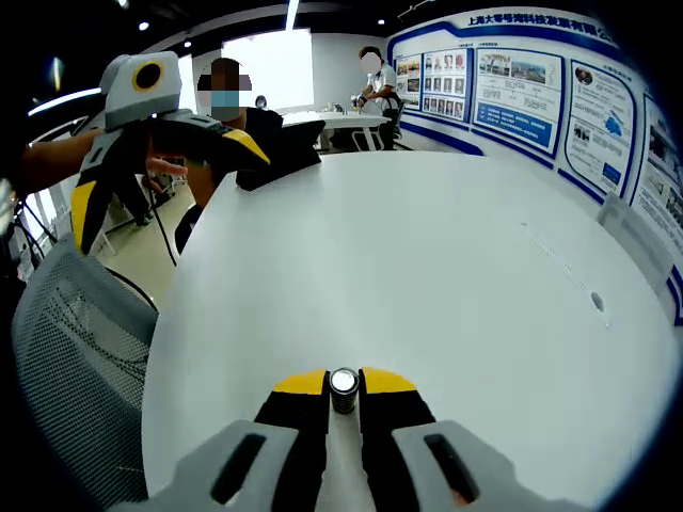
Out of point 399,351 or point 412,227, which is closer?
point 399,351

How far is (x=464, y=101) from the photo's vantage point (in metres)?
1.925

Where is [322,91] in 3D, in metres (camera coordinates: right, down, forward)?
(-0.422, -3.241, 3.295)

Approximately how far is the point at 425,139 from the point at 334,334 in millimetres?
3713

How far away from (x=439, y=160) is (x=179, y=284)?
71.2 centimetres

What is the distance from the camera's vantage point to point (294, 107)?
3411mm

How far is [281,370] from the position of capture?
160mm

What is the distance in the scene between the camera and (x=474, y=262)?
24.9 centimetres

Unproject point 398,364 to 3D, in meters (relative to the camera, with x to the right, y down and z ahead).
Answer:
(0.042, 0.079, 0.163)

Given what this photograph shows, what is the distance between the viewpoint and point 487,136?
1847mm

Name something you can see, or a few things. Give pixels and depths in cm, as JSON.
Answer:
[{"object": "pin", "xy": [344, 387], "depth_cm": 9.9}]

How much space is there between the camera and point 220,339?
17.8 centimetres

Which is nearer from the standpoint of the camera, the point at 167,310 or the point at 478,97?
the point at 167,310

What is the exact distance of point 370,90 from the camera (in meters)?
2.105

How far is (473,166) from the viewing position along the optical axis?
586 millimetres

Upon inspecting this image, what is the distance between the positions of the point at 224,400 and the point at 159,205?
3909mm

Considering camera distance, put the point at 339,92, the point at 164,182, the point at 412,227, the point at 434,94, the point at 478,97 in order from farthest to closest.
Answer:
1. the point at 339,92
2. the point at 164,182
3. the point at 434,94
4. the point at 478,97
5. the point at 412,227

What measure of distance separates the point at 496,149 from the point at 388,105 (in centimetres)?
128.2
